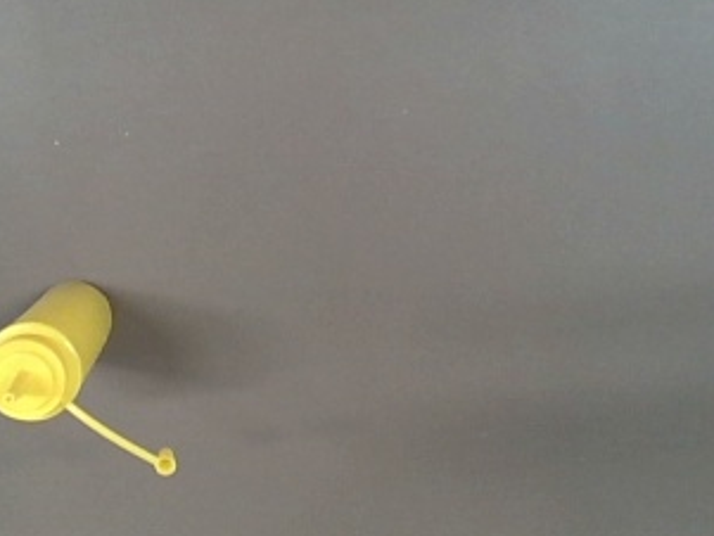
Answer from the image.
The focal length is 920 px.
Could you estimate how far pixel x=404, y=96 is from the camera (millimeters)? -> Maybe 551 millimeters.
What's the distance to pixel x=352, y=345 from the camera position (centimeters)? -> It's roughly 57.1 centimeters from the lens.
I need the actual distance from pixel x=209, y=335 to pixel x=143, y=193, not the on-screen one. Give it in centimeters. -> They're about 9.6 centimeters apart.
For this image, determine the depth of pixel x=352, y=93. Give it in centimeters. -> Depth: 54.7 centimeters.
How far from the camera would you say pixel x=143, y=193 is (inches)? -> Depth: 21.3 inches.
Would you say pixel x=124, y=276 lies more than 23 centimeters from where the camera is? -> yes
